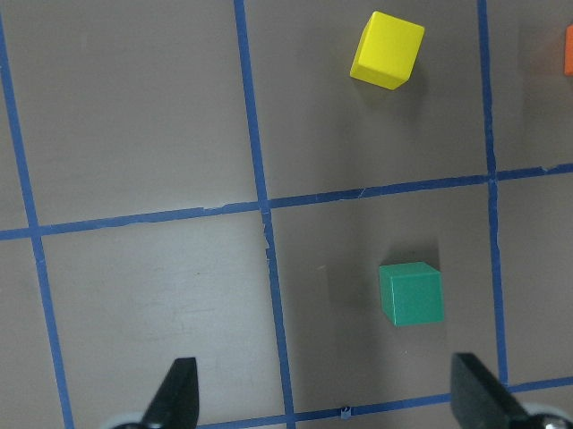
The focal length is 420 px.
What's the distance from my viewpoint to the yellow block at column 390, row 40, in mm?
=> About 373 mm.
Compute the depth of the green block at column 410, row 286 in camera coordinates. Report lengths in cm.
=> About 39 cm.
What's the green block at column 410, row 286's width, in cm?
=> About 6 cm.
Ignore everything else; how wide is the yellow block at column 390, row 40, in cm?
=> About 5 cm.
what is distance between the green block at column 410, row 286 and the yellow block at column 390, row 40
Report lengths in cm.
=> About 23 cm.
